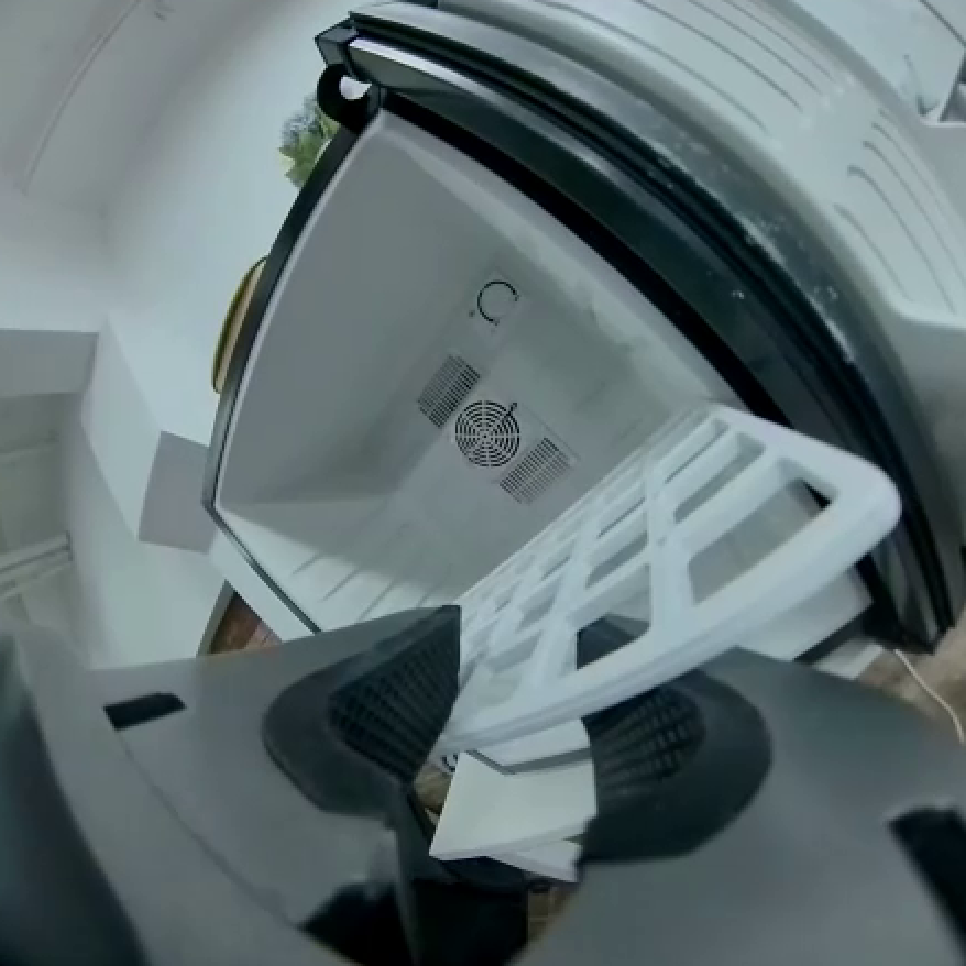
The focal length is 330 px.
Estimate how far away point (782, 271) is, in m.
0.073
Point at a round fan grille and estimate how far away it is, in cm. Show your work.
Location: (485, 425)
Opposite edges: (486, 401), (486, 467)
Size in pixels = 467 - 401 = 66 px
Actual size: about 7.9 cm
Depth = focal length * actual size / size in pixels = 330 * 7.9 / 66 = 39.5 cm
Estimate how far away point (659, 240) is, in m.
0.089
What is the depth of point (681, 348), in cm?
12.9
